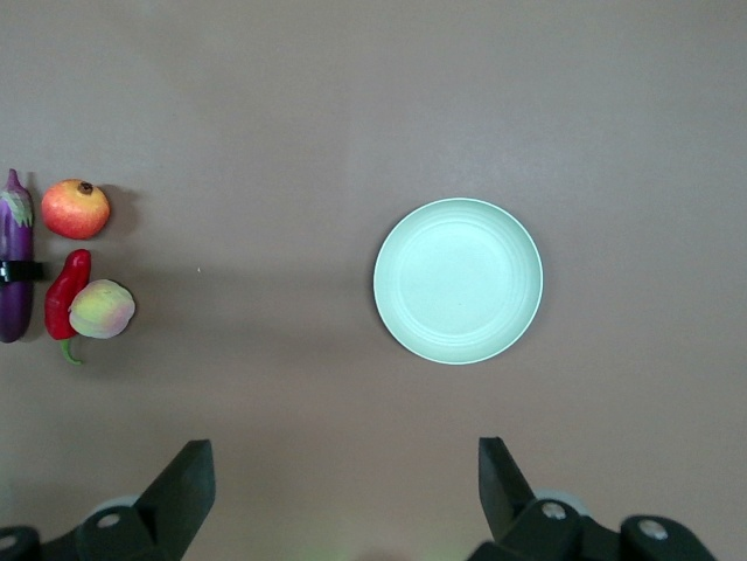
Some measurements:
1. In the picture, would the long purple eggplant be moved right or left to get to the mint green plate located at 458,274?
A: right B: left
A: right
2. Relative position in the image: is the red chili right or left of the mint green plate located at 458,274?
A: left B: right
A: left
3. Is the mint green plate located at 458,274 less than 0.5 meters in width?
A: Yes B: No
A: Yes
